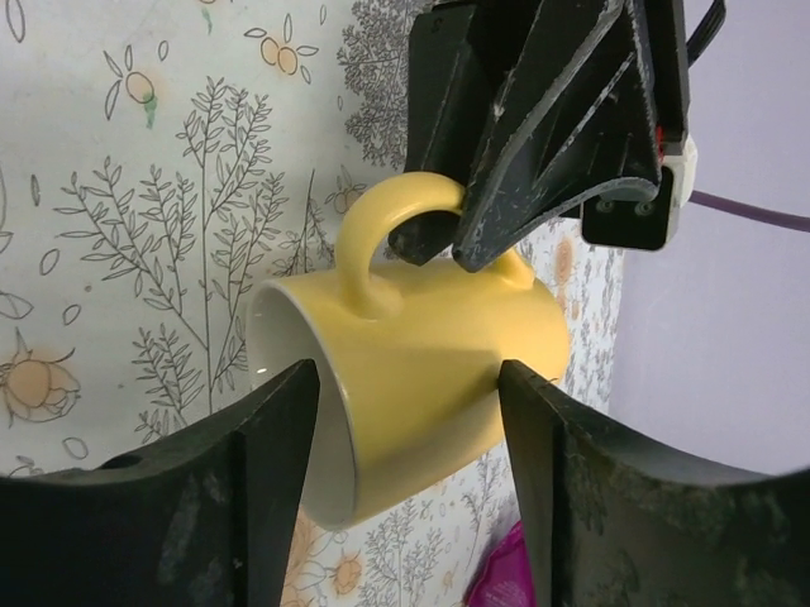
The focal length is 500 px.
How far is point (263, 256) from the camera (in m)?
0.187
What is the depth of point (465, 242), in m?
0.120
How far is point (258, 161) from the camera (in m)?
0.180
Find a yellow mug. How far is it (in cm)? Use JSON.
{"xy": [409, 342], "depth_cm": 12.8}
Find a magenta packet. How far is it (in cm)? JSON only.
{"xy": [504, 582], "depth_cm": 33.9}
